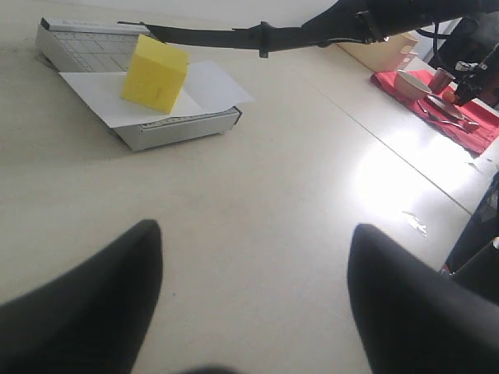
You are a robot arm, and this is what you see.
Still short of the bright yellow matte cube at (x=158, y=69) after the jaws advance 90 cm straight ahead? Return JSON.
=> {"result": false}
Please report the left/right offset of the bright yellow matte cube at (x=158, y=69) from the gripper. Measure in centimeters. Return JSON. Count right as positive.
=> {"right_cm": -10.7}
